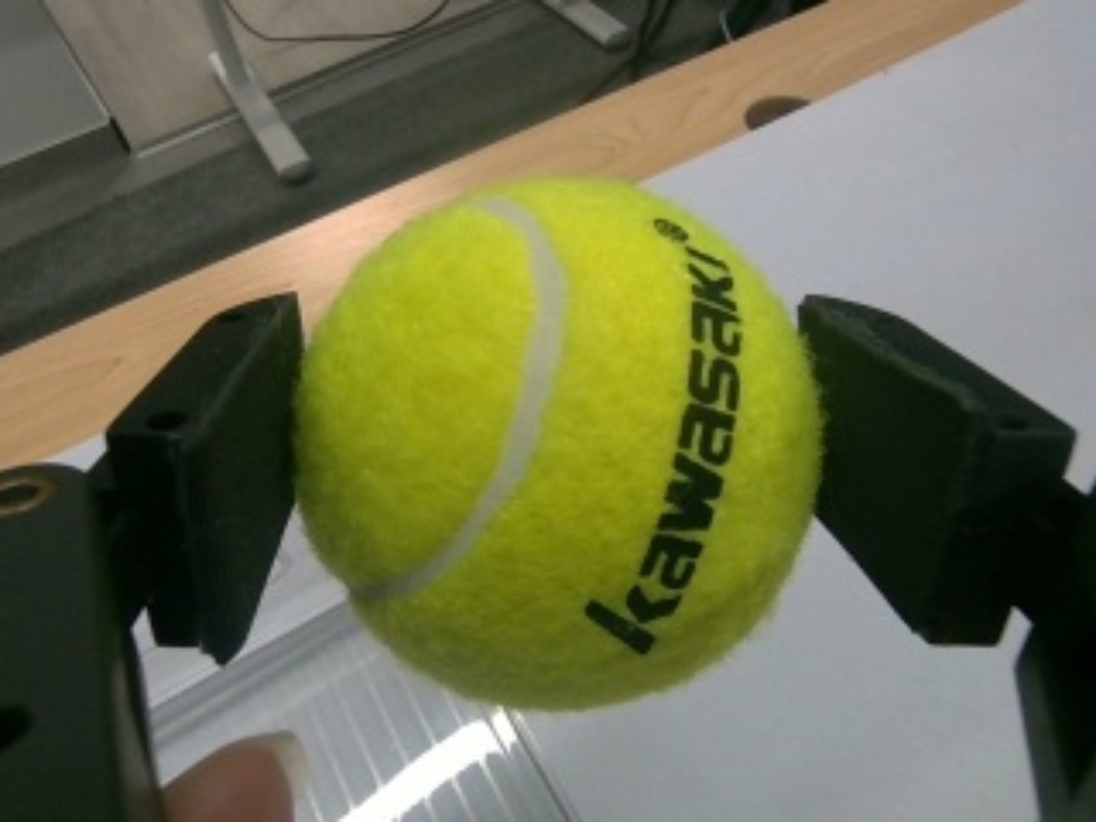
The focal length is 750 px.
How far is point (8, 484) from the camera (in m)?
0.076
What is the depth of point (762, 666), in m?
0.248
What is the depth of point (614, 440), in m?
0.081
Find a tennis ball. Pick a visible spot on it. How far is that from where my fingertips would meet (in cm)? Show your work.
Where the fingertips would meet: at (532, 379), depth ≈ 10.8 cm
Tennis ball: at (556, 436), depth ≈ 8.1 cm
Forward = object depth - fingertip depth = 8.1 - 10.8 = -2.7 cm
Right of the fingertips ≈ 0.1 cm
Down from the fingertips ≈ 0.7 cm
Total distance = √(forward² + right² + down²) = √((-2.7)² + 0.1² + 0.7²) = 2.8 cm
